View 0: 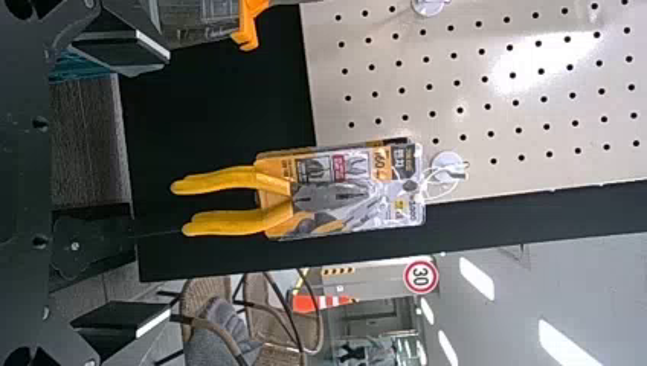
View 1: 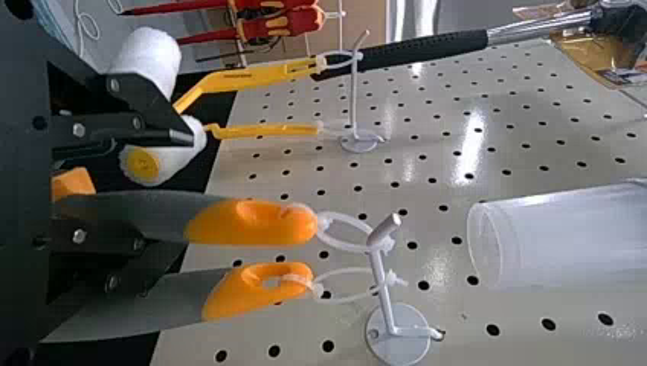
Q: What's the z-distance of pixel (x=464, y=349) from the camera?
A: Pixel (x=464, y=349) has a depth from the camera of 16.7 centimeters.
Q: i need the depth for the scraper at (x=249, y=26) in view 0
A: The estimated depth of the scraper at (x=249, y=26) in view 0 from the camera is 28.6 centimeters.
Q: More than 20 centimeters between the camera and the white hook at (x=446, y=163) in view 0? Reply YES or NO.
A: YES
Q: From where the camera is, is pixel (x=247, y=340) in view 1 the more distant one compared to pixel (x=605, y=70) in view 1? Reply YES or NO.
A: NO
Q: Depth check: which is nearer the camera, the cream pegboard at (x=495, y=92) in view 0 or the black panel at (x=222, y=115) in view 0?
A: Looking at the cream pegboard at (x=495, y=92) in view 0 and the black panel at (x=222, y=115) in view 0, what sits nearer the lens is the cream pegboard.
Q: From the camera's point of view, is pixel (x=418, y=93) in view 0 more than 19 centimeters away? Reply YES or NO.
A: YES
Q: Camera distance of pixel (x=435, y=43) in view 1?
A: The camera depth at pixel (x=435, y=43) in view 1 is 25.2 centimeters.
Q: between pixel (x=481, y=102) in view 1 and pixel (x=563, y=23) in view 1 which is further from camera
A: Between pixel (x=481, y=102) in view 1 and pixel (x=563, y=23) in view 1, the more distant from the lens is pixel (x=481, y=102) in view 1.
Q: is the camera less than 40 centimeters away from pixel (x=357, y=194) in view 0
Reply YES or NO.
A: YES
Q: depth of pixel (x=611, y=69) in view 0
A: Measured from the camera, pixel (x=611, y=69) in view 0 is 33.9 centimeters away.
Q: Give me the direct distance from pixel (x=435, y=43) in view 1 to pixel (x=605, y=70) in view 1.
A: Straight-line distance, pixel (x=435, y=43) in view 1 to pixel (x=605, y=70) in view 1: 11.0 centimeters.
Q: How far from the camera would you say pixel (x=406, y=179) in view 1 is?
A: From the lens, pixel (x=406, y=179) in view 1 is about 26.1 centimeters away.
